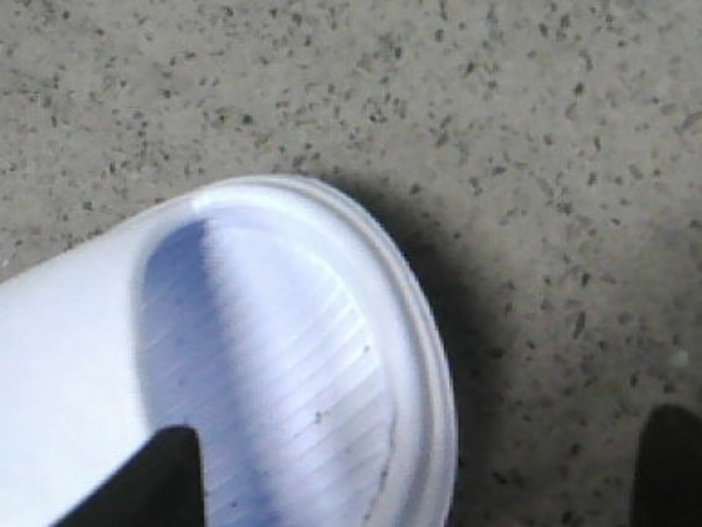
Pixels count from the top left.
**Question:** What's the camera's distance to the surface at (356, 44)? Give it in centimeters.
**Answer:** 21 cm

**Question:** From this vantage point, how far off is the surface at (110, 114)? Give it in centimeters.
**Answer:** 25 cm

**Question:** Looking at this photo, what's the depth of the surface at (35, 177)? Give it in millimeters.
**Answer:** 263 mm

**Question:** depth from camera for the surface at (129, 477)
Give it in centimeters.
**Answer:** 10 cm

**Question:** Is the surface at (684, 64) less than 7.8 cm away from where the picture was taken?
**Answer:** nope

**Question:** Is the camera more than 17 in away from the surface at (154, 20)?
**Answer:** nope

